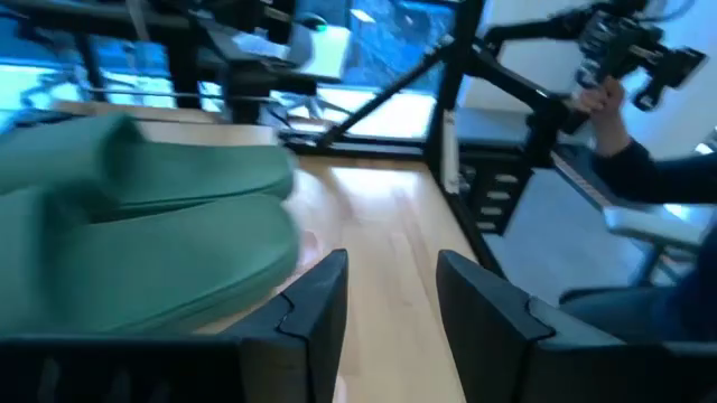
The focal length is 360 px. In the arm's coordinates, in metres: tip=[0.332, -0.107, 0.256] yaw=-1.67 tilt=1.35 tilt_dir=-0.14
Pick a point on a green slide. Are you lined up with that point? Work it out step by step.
Green slide: at (146, 224)
Spot straight below the gripper: below the image
Gap right in the image ≈ -0.144 m
Gap up in the image ≈ 0.117 m
Image right, in the arm's axes = (cos(yaw), sin(yaw)) = (cos(-1.67), sin(-1.67)) = (-0.099, -0.995)
Image up, in the arm's axes = (-sin(yaw), cos(yaw)) = (0.995, -0.099)
Move = gap right × image right + gap up × image up = -0.144 × (-0.099, -0.995) + 0.117 × (0.995, -0.099) = (0.131, 0.132) m
Target = tip + move = (0.332, -0.107) + (0.131, 0.132) = (0.463, 0.025) m
Distance to move = √(0.131² + 0.132²) = 0.186 m
Lined up (within 0.02 m)? 0.186 ≥ 0.02, so no
